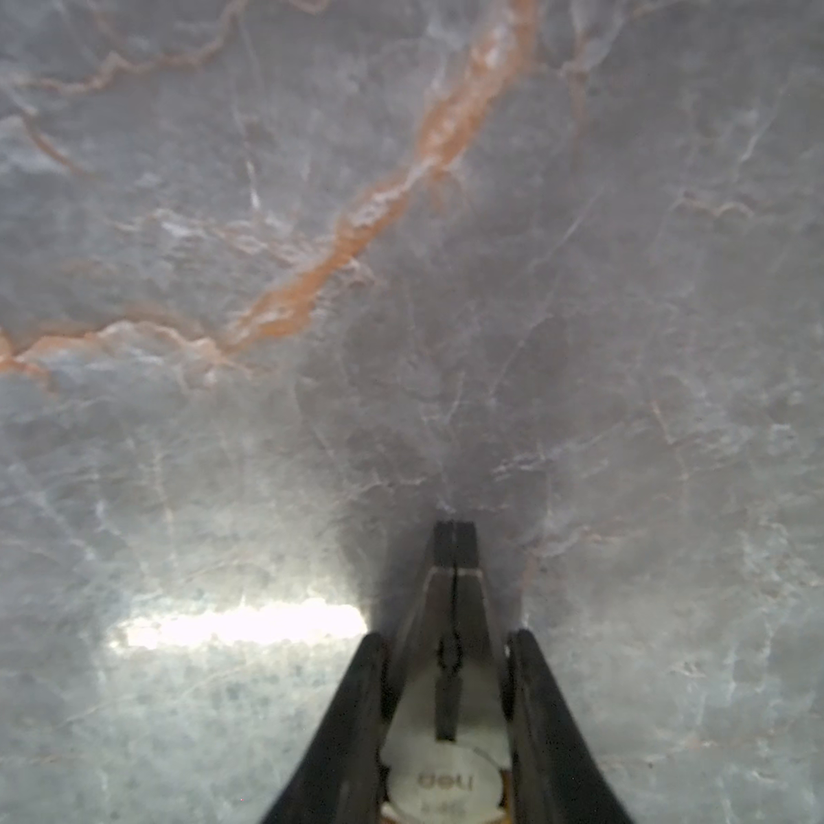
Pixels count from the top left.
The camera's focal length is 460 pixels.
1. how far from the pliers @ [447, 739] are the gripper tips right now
Something like 1.6 cm.
